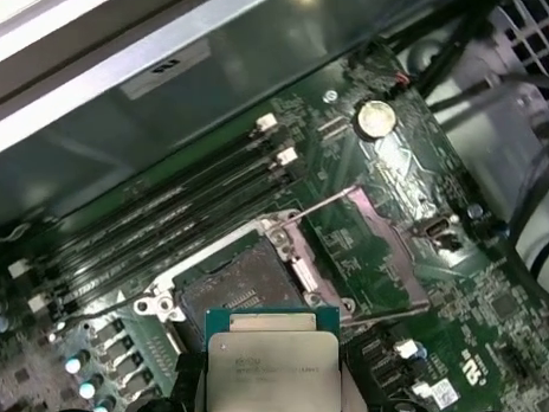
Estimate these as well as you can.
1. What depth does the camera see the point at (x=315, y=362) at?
154 mm
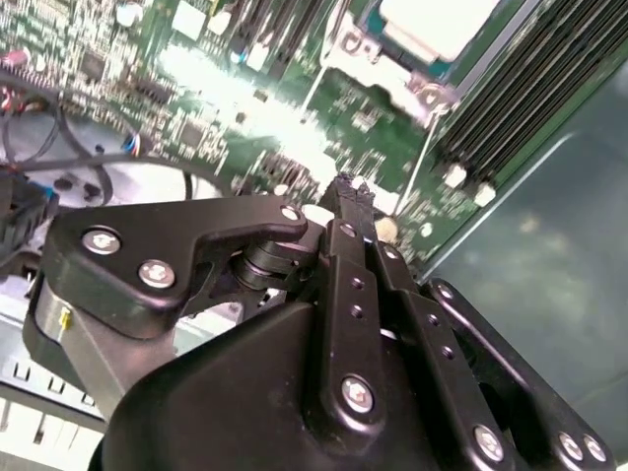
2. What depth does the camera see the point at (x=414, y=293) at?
103 mm
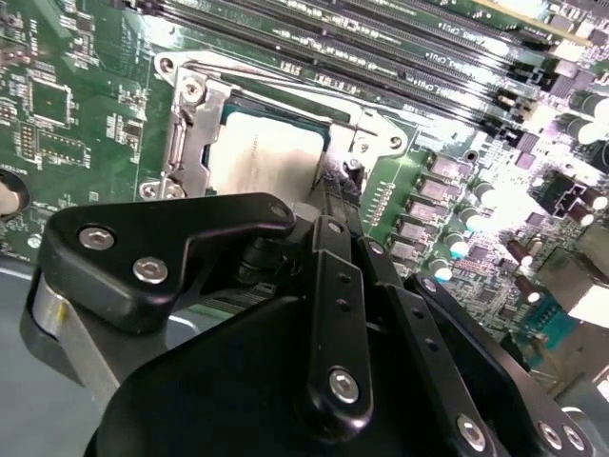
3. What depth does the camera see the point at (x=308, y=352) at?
66 mm
